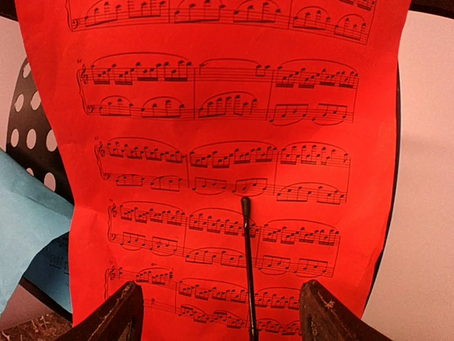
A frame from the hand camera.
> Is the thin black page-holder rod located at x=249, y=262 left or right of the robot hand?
Right
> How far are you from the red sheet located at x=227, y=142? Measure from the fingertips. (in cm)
Around 7.8 cm
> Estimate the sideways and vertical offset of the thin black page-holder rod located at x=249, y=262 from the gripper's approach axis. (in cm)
Right by 1.7 cm; down by 2.3 cm
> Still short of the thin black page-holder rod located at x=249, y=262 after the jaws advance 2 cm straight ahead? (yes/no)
Yes
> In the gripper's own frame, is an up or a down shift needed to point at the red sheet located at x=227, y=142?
Up
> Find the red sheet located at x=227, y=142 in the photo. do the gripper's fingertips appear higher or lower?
Lower
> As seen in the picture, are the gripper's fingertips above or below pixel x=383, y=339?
Above
